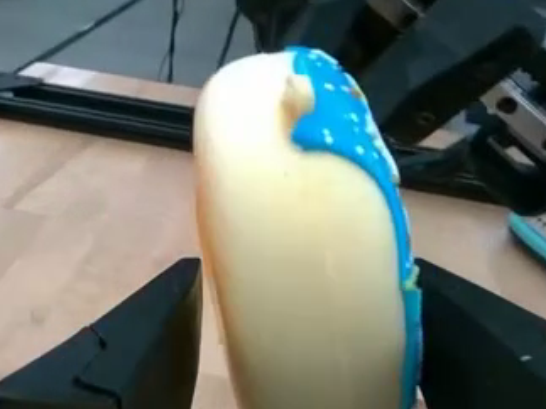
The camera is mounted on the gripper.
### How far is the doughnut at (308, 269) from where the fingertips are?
roughly 3.0 cm

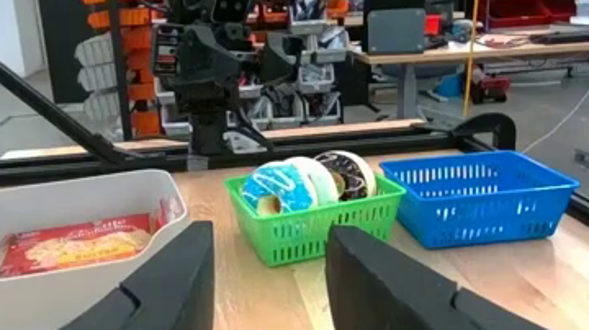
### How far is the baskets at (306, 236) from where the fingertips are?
roughly 38.1 cm

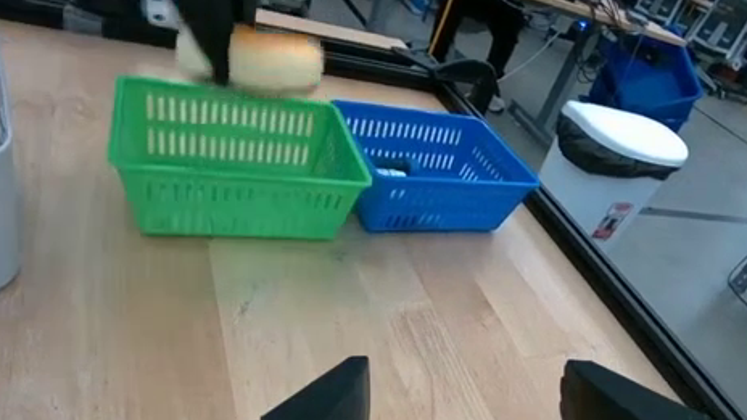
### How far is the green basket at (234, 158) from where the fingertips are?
roughly 34.4 cm

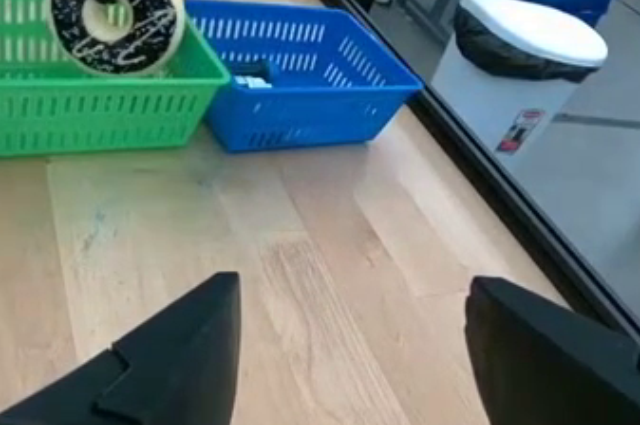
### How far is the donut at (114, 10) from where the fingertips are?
roughly 30.2 cm

